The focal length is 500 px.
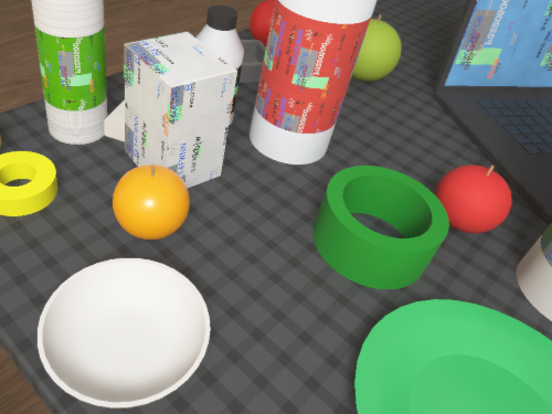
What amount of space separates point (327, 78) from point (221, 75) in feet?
0.358

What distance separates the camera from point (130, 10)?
2.088 metres

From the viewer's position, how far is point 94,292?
13.76 inches

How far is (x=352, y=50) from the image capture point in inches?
17.79

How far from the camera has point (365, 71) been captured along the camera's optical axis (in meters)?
0.650

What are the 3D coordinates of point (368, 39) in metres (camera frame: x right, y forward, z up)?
(0.114, 0.633, 0.211)

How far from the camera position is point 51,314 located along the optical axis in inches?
12.53

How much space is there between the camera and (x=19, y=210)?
39.8cm

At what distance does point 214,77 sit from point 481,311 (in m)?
0.281

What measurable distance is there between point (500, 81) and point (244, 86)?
0.350m

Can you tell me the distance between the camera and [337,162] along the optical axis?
54.3 centimetres

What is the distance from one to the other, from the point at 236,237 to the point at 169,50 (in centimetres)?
17.2

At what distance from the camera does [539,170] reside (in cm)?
58.4

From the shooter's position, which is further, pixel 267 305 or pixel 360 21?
pixel 360 21

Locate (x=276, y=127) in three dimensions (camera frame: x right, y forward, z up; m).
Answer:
(0.000, 0.501, 0.080)
